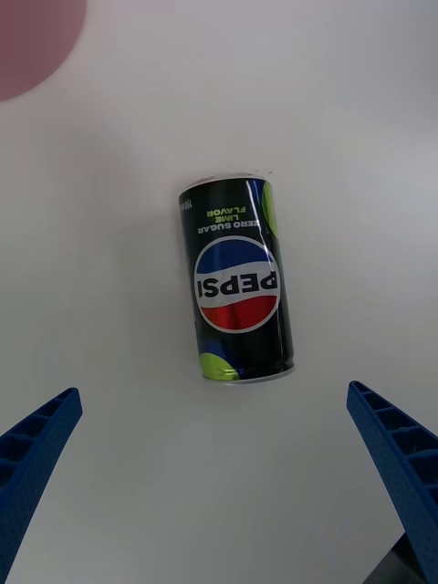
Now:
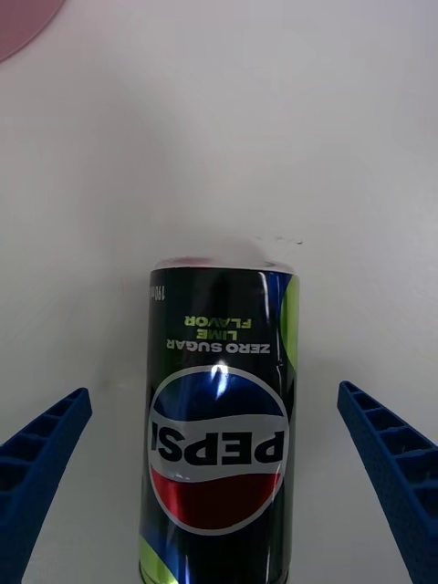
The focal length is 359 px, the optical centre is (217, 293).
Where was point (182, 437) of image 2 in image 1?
[217, 280]
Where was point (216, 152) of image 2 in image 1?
[202, 119]
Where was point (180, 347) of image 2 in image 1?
[206, 230]
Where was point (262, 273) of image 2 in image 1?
[246, 180]
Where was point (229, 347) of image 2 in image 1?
[235, 224]
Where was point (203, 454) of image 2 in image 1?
[230, 288]
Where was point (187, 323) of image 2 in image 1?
[208, 215]
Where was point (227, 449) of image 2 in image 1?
[244, 284]
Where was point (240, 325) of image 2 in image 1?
[239, 210]
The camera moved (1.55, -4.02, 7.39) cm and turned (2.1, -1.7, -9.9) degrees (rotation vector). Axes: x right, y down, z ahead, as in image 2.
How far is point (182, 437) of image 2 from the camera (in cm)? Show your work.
Match in image 1: (217, 280)
Lens distortion: small
With the camera's turn undone = (217, 280) rotated by (-2.1, 1.7, 9.9) degrees = (229, 294)
Shift in y = 294 − 437 = -143 px
Pixels from centre = 294 − 293 = 1 px
Depth = (focal length × move down − pixels from centre × move ahead) ÷ shift = (359 × (-4.02) − 1 × 7.39) ÷ (-143) = (-1443.18 − 7.39) ÷ (-143) = -1450.57 ÷ (-143) = 10.1 cm
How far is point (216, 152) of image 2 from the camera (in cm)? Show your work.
Match in image 1: (202, 119)
Lens distortion: small
With the camera's turn undone = (202, 119) rotated by (-2.1, 1.7, 9.9) degrees = (241, 136)
Shift in x = 241 − 216 = 25 px
Pixels from centre = 241 − 217 = 24 px
Depth = (focal length × move right − pixels from centre × move ahead) ÷ shift = (359 × 1.55 − 24 × 7.39) ÷ 25 = (556.45 − 177.36) ÷ 25 = 379.09 ÷ 25 = 15.2 cm
